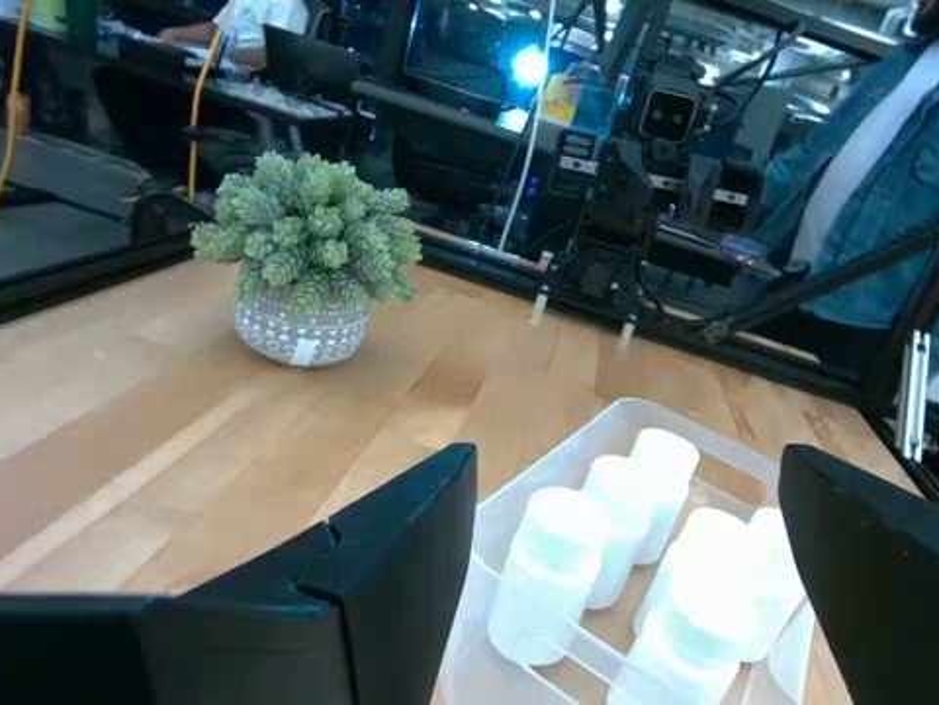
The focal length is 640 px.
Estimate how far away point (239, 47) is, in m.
2.215
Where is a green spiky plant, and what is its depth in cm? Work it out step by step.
Pixel: (319, 235)
Edge pixels: (194, 228), (417, 239)
Span in the image = sqrt((417 - 194)^2 + (239 - 228)^2) = 223 px
Actual span ≈ 15.0 cm
Depth = focal length * actual span / span in the image = 640 * 15.0 / 223 = 43.0 cm
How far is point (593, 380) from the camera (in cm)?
60.9
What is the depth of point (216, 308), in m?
0.510
